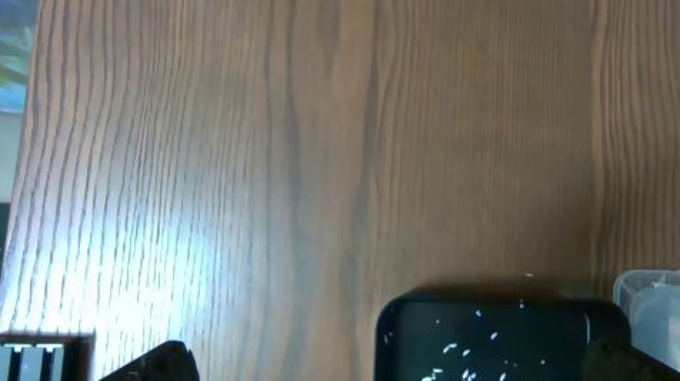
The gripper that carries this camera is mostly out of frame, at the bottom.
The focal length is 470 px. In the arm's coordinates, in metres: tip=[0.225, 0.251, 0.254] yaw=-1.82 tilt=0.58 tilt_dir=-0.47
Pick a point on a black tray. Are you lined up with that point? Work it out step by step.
Black tray: pixel (546, 330)
Going straight down, the gripper lands at: (335, 282)
Offset right in the image ≈ 0.168 m
Offset up in the image ≈ -0.038 m
Image right, in the arm's axes = (cos(yaw), sin(yaw)) = (cos(-1.82), sin(-1.82)) = (-0.247, -0.969)
Image up, in the arm's axes = (-sin(yaw), cos(yaw)) = (0.969, -0.247)
Move = offset right × image right + offset up × image up = 0.168 × (-0.247, -0.969) + (-0.038) × (0.969, -0.247) = (-0.078, -0.153) m
Goal = tip + move = (0.225, 0.251) + (-0.078, -0.153) = (0.147, 0.098) m
Distance to move = √((-0.078)² + (-0.153)²) = 0.172 m
Lined up (within 0.02 m)? 0.172 ≥ 0.02, so no
